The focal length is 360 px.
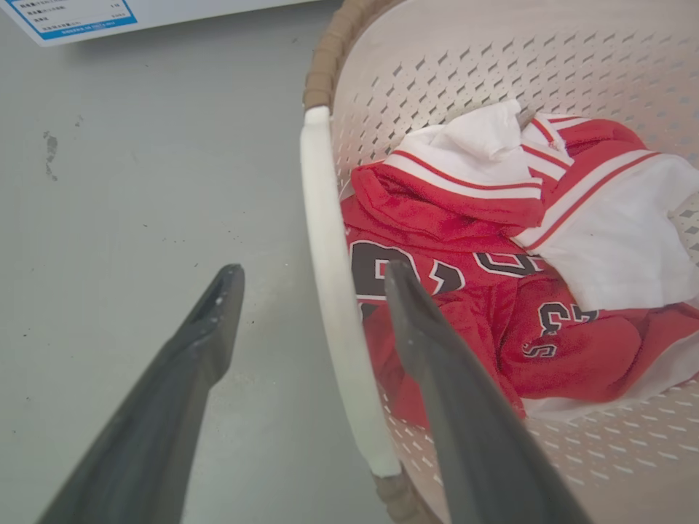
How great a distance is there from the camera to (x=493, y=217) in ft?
0.811

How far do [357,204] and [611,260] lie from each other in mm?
174

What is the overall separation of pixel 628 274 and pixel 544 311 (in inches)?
2.42

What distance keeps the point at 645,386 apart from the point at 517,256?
0.400 feet

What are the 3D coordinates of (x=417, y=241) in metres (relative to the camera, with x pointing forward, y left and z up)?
(0.268, -0.050, 0.015)

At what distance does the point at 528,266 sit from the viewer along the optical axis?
0.845ft

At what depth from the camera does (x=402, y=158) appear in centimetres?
25.8

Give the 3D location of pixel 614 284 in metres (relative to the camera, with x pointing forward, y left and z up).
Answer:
(0.244, -0.174, -0.015)

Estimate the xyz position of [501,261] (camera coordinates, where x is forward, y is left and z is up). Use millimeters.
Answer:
(261, -107, 0)

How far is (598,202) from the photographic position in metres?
0.248

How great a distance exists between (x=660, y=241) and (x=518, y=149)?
116 millimetres

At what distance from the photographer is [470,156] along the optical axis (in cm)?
25.4

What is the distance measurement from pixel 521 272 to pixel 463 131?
4.18 inches

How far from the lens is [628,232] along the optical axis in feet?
0.819

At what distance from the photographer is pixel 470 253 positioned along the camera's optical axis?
0.872ft

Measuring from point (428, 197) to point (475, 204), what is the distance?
32 mm

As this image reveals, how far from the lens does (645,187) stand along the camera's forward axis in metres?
0.246

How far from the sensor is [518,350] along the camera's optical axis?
248 millimetres
